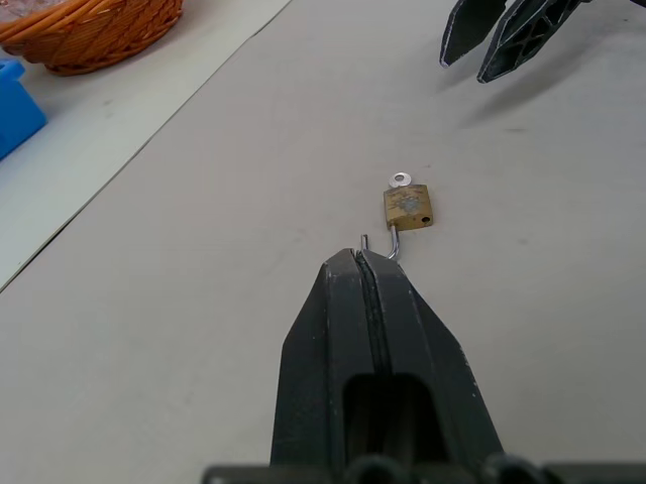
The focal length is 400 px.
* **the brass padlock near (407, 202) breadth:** 0.9 inches
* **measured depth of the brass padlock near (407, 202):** 8.3 inches
